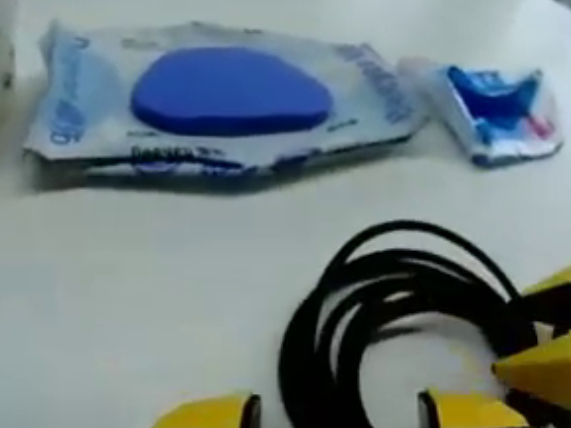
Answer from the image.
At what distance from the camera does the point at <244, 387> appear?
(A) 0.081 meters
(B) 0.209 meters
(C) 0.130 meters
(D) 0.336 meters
C

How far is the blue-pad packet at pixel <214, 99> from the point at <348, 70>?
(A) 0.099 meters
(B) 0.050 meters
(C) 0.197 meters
A

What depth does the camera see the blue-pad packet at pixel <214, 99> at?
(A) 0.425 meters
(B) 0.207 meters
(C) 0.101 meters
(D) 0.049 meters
B

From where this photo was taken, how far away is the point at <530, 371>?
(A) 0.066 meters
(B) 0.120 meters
B

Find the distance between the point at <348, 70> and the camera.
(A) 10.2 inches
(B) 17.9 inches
A

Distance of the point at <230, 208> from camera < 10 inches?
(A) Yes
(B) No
A

